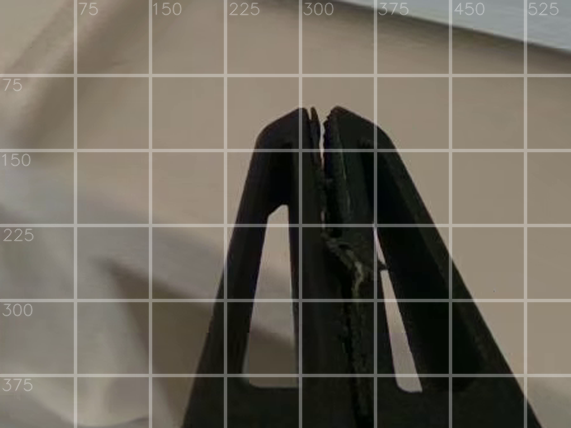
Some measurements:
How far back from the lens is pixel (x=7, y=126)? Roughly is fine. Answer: 382mm
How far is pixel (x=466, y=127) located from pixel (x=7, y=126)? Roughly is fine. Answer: 216mm
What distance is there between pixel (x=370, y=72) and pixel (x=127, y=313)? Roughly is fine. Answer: 263mm
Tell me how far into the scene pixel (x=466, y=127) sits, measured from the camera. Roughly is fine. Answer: 390mm
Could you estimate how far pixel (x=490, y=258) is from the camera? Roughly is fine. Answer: 353mm
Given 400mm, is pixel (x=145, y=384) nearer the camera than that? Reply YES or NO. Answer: NO
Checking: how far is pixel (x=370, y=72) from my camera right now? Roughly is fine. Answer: 410mm
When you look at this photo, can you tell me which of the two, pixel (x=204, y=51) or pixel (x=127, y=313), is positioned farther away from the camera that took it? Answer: pixel (x=127, y=313)
